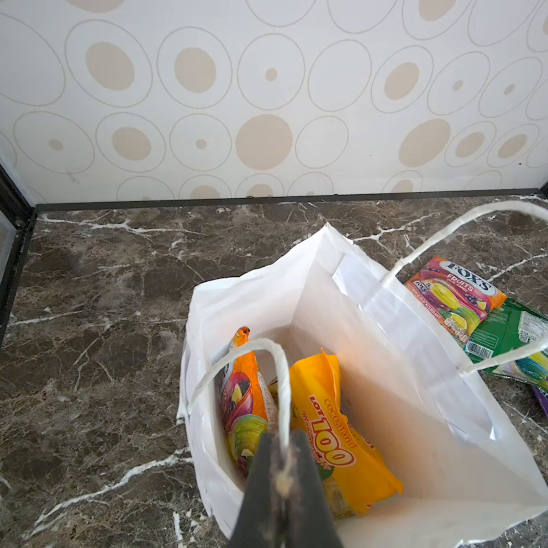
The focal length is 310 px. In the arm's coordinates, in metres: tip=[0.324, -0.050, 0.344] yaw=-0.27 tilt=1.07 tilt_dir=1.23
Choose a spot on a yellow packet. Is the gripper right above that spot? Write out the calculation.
Yellow packet: at (336, 436)
Where the gripper would land: (243, 485)
Error right in the image ≈ 0.081 m
Error up in the image ≈ 0.033 m
Image right, in the arm's axes = (cos(yaw), sin(yaw)) = (cos(-0.27), sin(-0.27)) = (0.964, -0.267)
Image up, in the arm's axes = (-sin(yaw), cos(yaw)) = (0.267, 0.964)
Move = error right × image right + error up × image up = 0.081 × (0.964, -0.267) + 0.033 × (0.267, 0.964) = (0.087, 0.010) m
Target = tip + move = (0.324, -0.050) + (0.087, 0.010) = (0.411, -0.040) m
Distance to move = √(0.087² + 0.010²) = 0.088 m
Lined up (within 0.02 m)? 0.088 ≥ 0.02, so no
